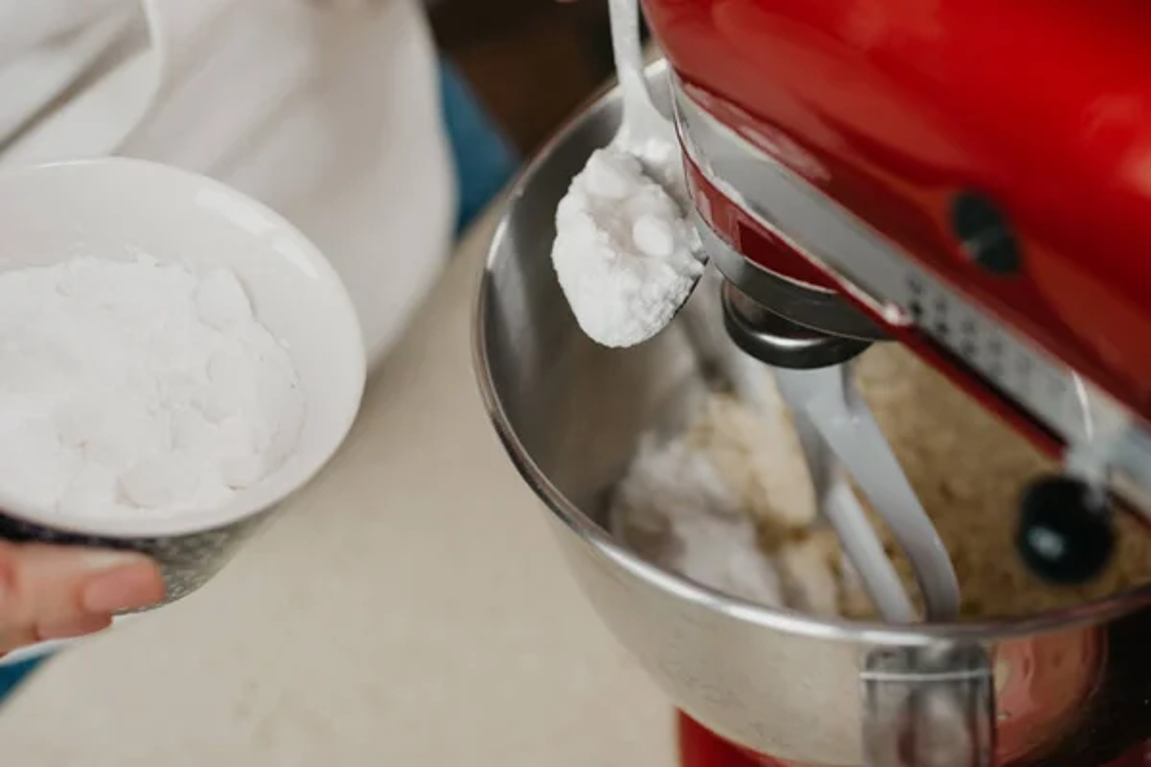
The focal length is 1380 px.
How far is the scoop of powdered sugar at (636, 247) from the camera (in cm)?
41.2
